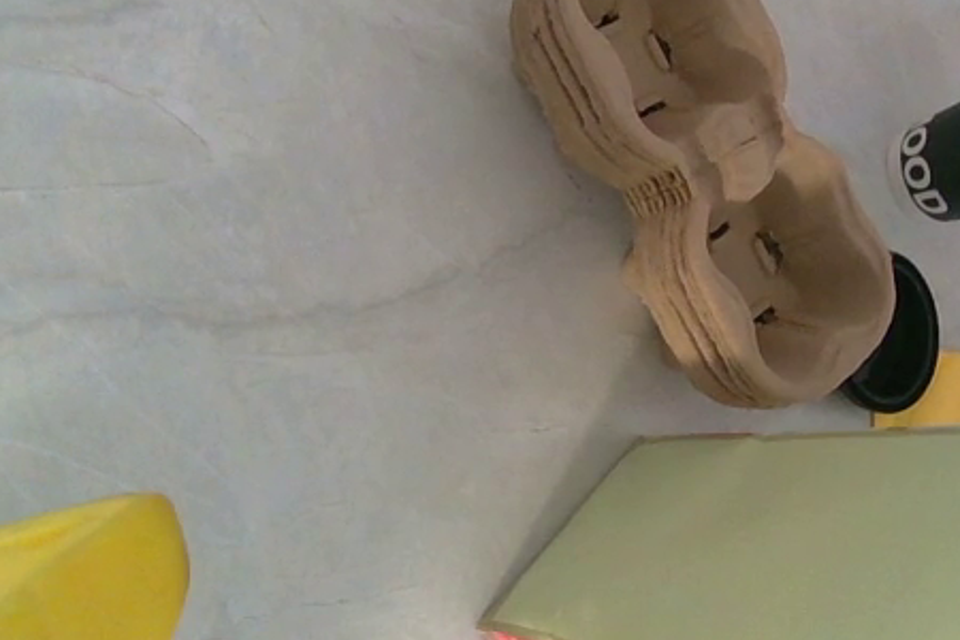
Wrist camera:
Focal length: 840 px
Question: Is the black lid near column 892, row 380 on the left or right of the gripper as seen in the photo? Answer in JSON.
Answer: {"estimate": "right"}

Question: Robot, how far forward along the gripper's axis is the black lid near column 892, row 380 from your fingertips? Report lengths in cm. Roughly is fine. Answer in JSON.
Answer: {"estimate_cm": 31}

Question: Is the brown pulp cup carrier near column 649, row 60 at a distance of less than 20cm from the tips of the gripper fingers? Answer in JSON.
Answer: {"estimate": false}

